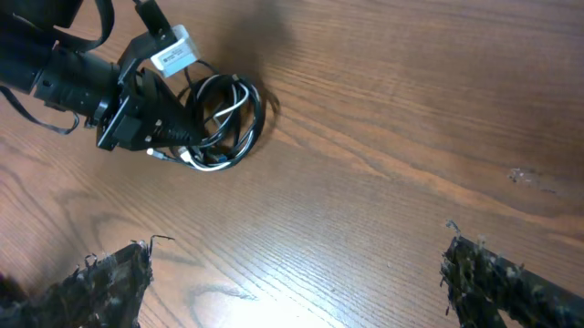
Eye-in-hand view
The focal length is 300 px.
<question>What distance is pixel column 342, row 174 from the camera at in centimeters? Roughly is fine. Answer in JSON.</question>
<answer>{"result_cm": 33}</answer>
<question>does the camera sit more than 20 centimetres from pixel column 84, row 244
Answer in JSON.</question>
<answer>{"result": true}</answer>
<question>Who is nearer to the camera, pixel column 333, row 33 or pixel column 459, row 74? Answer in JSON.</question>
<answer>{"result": "pixel column 459, row 74"}</answer>
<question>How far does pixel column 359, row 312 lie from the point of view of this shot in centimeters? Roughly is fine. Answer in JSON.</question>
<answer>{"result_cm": 29}</answer>
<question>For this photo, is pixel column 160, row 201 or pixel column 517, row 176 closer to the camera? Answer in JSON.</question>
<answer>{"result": "pixel column 517, row 176"}</answer>
